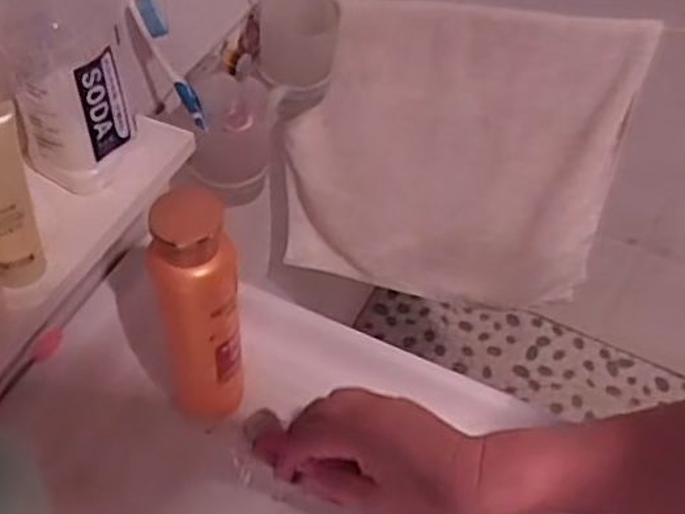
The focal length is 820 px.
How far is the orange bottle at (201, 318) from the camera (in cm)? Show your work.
Edges: (177, 187), (223, 420)
Real span ~ 17.2 cm
Span in pixels = sqrt((223 - 177)**2 + (420 - 187)**2) = 237 px
Depth = focal length * real span / span in pixels = 820 * 17.2 / 237 = 59.5 cm
